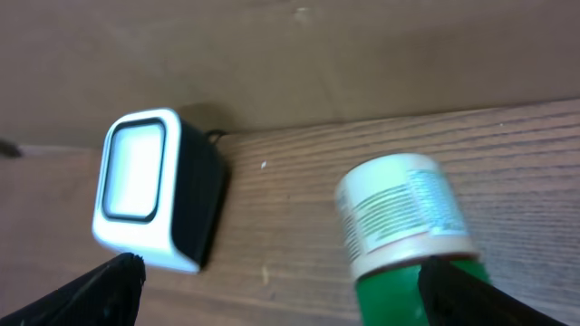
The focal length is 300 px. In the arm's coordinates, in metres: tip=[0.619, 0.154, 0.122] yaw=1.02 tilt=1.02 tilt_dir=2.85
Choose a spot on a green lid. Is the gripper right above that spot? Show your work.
Green lid: at (387, 291)
Where the gripper would land: (360, 305)
Offset right in the picture ≈ 0.025 m
Offset up in the picture ≈ 0.000 m
Picture right, in the arm's axes = (cos(yaw), sin(yaw)) = (cos(1.02), sin(1.02)) = (0.523, 0.852)
Picture up, in the arm's axes = (-sin(yaw), cos(yaw)) = (-0.852, 0.523)
Move = offset right × picture right + offset up × picture up = 0.025 × (0.523, 0.852) + 0.000 × (-0.852, 0.523) = (0.013, 0.021) m
New position = tip + move = (0.619, 0.154) + (0.013, 0.021) = (0.632, 0.175) m
Distance to move = √(0.013² + 0.021²) = 0.025 m
Lined up (within 0.02 m)? 0.025 ≥ 0.02, so no
